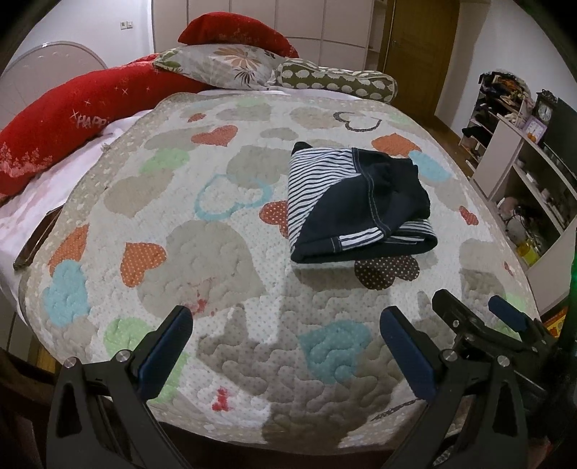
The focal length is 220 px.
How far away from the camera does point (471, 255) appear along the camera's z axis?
21.8 cm

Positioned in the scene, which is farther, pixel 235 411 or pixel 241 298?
pixel 241 298

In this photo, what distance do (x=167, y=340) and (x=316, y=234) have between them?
5.67 inches

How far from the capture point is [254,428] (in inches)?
5.01

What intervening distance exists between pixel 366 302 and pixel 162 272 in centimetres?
19.1

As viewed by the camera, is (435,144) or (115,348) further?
(435,144)

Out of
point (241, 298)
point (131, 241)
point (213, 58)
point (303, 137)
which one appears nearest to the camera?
point (241, 298)

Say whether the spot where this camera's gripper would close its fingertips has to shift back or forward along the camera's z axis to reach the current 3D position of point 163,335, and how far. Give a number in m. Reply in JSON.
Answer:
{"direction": "back", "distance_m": 0.053}

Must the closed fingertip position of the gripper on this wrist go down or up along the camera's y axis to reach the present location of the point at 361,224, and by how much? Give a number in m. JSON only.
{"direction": "up", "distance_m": 0.051}

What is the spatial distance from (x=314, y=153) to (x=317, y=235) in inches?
4.74

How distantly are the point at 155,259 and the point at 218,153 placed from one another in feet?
0.67

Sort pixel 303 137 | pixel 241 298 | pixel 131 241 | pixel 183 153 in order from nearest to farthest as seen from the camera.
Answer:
1. pixel 241 298
2. pixel 131 241
3. pixel 183 153
4. pixel 303 137

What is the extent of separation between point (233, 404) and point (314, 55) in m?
2.26

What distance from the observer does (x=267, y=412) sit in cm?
13.3

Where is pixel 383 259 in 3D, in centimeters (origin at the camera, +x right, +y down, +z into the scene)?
(9.8, 1.8, 20.8)

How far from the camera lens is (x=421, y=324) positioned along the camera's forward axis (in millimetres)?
165

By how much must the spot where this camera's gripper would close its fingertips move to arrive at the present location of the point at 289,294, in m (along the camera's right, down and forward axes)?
(0.003, 0.010, 0.054)

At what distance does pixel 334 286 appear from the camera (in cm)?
19.0

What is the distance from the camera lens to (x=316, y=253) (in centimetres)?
18.6

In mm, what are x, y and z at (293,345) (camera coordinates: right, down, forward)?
(5, 80, 160)

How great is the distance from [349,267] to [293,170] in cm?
12.9

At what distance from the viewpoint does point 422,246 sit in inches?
8.34

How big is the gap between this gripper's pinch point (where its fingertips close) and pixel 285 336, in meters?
0.05

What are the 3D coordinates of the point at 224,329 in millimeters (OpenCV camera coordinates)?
(-50, 70, 164)

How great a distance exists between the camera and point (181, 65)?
0.48 metres

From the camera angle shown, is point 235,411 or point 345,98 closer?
point 235,411

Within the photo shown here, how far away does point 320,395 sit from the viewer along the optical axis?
13.9cm
